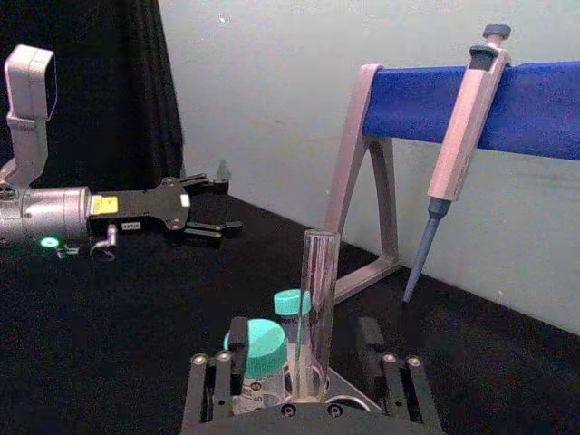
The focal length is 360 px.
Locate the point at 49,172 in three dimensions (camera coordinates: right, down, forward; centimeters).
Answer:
(-54.5, -10.4, 80.9)

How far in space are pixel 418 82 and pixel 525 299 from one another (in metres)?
0.284

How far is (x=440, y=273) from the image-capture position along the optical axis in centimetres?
48.7

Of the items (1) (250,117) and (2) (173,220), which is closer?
(2) (173,220)

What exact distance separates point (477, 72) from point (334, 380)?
244 mm

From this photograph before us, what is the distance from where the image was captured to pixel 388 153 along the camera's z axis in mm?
421

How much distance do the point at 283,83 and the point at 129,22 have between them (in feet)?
1.627

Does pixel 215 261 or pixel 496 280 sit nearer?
pixel 496 280

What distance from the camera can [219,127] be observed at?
0.815 meters

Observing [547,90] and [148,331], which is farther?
[148,331]

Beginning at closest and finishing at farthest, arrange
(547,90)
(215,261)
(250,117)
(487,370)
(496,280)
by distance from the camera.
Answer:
(547,90) < (487,370) < (496,280) < (215,261) < (250,117)

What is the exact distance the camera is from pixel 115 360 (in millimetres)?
345

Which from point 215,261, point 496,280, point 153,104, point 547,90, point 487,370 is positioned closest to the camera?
point 547,90

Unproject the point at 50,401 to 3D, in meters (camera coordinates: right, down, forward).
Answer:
(-0.201, 0.156, 0.300)

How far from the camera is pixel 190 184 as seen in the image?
0.417 meters

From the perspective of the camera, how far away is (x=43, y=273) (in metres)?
0.507

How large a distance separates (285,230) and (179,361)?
1.125 feet

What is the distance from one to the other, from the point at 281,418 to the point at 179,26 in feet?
3.032

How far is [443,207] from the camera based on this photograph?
0.960 feet

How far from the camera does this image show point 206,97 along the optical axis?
2.702 feet

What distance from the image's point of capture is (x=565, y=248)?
0.372 m

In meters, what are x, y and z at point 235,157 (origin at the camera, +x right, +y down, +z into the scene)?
(-0.119, -0.137, 0.804)
